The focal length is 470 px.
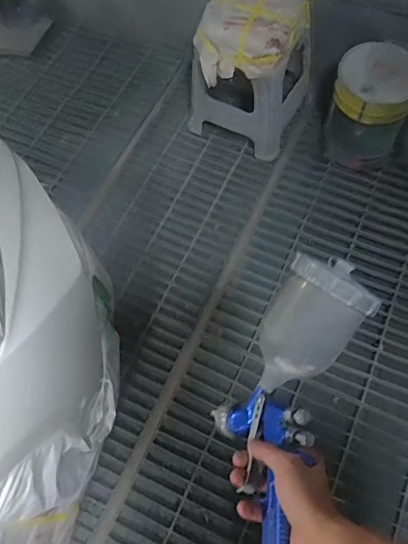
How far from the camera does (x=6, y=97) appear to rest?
1.92 meters

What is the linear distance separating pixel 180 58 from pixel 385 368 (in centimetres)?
142.7

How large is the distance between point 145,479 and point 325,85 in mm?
1389

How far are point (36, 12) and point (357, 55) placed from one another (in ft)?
4.84

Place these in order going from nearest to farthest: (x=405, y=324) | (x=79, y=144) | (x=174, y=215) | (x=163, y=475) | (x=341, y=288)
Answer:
(x=341, y=288) < (x=163, y=475) < (x=405, y=324) < (x=174, y=215) < (x=79, y=144)

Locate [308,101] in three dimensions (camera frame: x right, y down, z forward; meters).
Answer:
(0.374, -0.612, 1.670)

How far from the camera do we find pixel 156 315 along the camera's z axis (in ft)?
4.94

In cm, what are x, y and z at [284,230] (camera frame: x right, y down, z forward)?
(27.6, -14.2, 159.8)

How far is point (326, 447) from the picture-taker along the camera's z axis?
4.269ft

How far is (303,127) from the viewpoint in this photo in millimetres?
1683

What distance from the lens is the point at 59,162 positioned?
178.1 centimetres

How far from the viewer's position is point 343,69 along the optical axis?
4.704ft

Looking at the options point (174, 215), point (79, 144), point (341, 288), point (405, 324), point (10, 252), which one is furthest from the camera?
point (79, 144)

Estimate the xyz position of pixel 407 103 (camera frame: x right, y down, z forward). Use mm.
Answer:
(632, -522, 1431)

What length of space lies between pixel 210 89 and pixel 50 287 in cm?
101.9

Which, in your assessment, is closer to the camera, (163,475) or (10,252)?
(10,252)

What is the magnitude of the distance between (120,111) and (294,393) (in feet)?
4.15

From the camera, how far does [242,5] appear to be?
1.41 meters

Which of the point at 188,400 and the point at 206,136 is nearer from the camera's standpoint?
the point at 188,400

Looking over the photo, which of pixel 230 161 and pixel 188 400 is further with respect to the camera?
pixel 230 161

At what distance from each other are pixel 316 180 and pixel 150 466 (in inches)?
42.56

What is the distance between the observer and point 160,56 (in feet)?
6.40

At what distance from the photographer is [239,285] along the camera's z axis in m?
1.49
